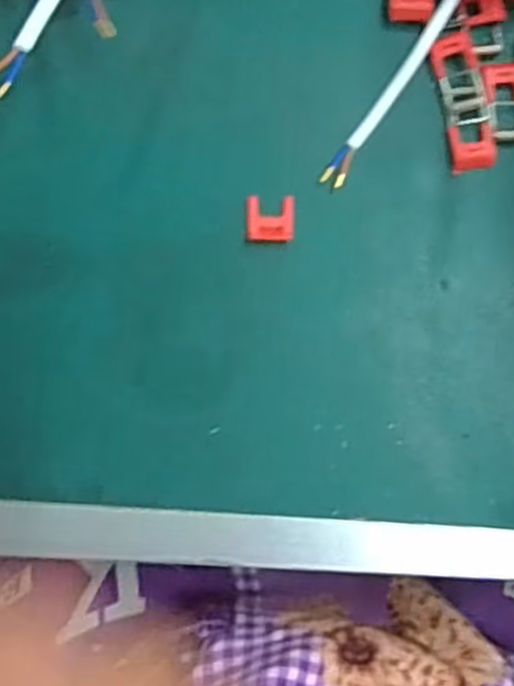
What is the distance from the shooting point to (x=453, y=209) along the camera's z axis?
0.331 metres

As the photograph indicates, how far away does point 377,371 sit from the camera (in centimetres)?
33.1

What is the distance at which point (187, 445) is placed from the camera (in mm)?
324

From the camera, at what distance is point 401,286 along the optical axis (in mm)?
331

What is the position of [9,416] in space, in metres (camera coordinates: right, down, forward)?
(-0.096, 0.028, 0.325)

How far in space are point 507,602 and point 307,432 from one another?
0.575 feet

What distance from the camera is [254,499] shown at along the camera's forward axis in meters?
0.325

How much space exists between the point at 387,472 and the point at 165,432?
0.303ft

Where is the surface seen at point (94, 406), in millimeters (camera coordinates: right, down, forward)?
(-63, 24, 324)

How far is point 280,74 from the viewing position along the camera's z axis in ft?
1.088

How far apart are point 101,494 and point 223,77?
0.588ft

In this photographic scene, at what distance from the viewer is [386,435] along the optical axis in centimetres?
32.8

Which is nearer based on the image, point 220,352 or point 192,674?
point 220,352

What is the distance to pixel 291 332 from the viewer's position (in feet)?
1.084

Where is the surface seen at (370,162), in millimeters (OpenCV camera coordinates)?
(49, -78, 330)

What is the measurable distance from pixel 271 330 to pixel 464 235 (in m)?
0.093

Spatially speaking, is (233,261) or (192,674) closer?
(233,261)

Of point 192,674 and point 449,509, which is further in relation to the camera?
point 192,674

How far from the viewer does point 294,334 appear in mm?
330

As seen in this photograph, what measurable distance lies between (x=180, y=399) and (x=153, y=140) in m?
0.110

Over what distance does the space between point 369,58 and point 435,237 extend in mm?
84
